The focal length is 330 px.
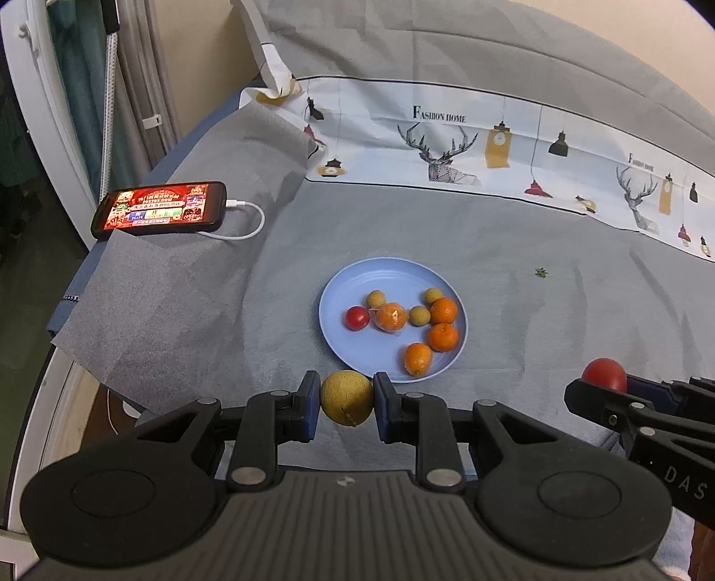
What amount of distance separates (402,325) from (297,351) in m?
0.138

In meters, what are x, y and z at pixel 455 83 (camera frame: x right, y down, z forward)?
(0.233, -0.467, 0.585)

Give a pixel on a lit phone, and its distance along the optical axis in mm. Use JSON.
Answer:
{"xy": [159, 208], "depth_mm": 321}

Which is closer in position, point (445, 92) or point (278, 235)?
point (278, 235)

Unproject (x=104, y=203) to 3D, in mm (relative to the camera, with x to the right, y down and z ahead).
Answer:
(-295, -116, 310)

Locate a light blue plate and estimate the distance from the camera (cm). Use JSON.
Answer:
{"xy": [358, 282], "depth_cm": 47.6}

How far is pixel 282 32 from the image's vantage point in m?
0.530

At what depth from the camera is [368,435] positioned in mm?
356

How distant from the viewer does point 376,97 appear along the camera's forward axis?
61.6 centimetres

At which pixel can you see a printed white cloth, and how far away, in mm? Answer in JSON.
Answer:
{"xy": [492, 143], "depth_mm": 665}

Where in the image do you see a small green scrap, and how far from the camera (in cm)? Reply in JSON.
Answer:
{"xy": [541, 271], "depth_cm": 51.6}

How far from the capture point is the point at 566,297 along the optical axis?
0.483 m

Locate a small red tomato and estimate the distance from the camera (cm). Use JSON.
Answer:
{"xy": [357, 318], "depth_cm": 42.3}

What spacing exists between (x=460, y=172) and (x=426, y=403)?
2.298ft

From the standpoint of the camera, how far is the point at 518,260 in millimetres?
531

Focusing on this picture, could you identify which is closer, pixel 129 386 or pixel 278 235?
pixel 129 386

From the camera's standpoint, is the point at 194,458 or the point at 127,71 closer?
the point at 194,458

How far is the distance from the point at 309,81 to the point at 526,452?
73.6cm

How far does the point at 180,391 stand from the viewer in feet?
0.871

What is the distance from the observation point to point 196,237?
321 millimetres

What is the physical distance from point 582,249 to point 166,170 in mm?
756

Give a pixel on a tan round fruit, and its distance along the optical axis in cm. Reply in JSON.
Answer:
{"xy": [346, 398], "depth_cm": 12.7}

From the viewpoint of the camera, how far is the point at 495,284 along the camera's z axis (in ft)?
1.629
